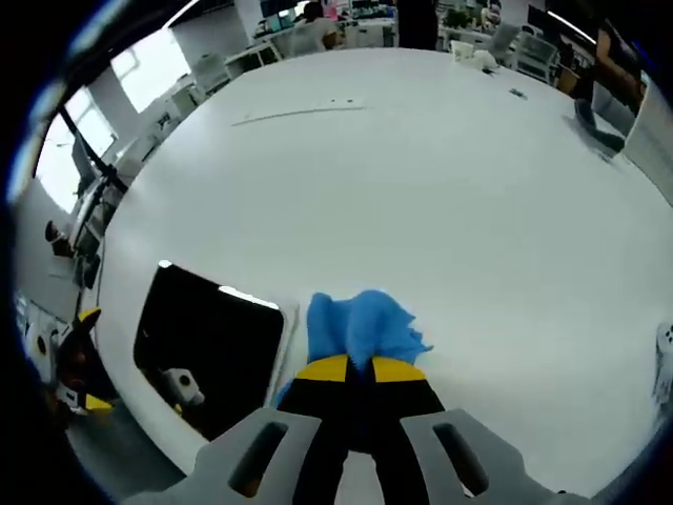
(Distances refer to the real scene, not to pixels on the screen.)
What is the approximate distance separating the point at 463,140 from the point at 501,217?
13.2 cm

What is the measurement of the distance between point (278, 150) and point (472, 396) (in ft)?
1.19

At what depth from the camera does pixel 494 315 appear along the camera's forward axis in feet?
0.49

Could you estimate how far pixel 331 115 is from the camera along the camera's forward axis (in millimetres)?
311

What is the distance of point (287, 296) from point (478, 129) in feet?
1.13

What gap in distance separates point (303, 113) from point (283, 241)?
27.3 cm

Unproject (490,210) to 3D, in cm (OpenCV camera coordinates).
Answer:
(14.4, -4.7, 19.1)

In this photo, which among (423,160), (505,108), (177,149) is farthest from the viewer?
(177,149)

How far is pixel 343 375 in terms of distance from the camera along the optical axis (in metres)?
0.09

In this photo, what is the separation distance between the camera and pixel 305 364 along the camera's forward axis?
156 millimetres

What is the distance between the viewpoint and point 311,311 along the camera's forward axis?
0.12 meters

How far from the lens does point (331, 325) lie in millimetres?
118

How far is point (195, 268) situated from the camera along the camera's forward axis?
21.5 centimetres

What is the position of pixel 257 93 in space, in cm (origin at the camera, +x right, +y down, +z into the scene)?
(-26.5, -46.7, 46.5)

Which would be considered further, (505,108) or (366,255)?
(505,108)

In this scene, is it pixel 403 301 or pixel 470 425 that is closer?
pixel 470 425

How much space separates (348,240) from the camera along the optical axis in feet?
0.66
